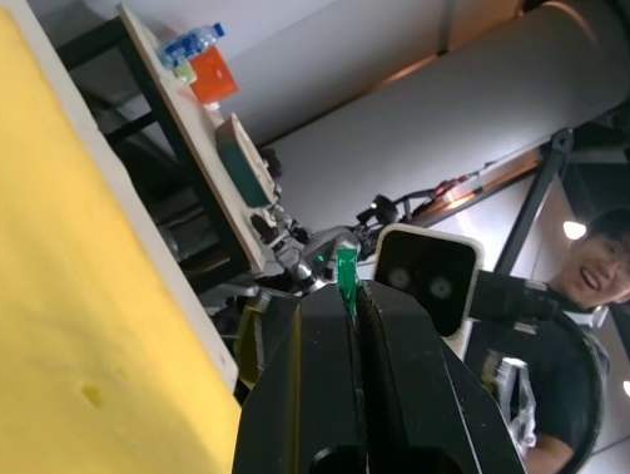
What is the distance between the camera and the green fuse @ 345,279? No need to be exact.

Estimated at 4 in.

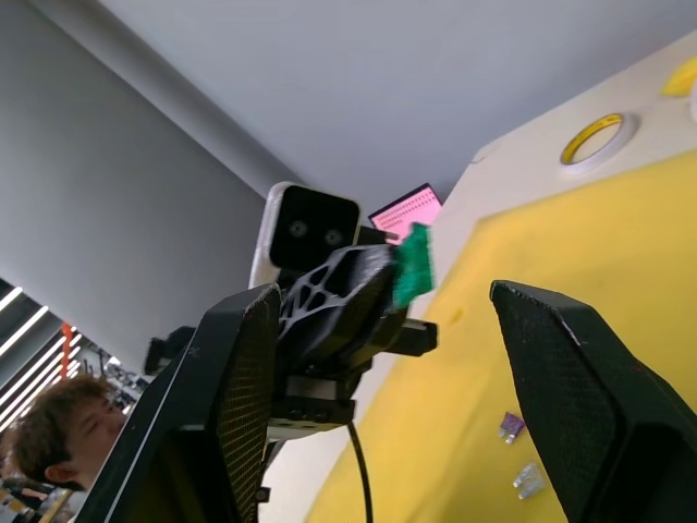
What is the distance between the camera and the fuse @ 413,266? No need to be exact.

Estimated at 4 in.

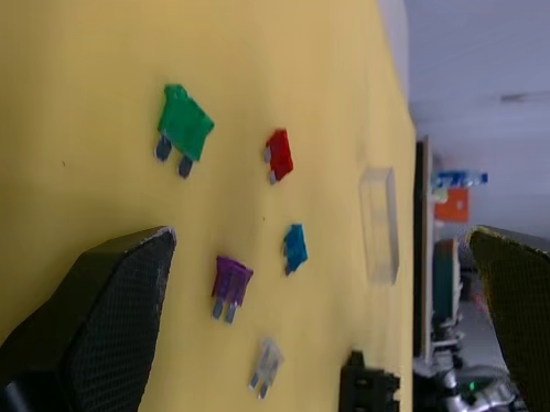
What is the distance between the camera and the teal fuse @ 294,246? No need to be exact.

Estimated at 8 in.

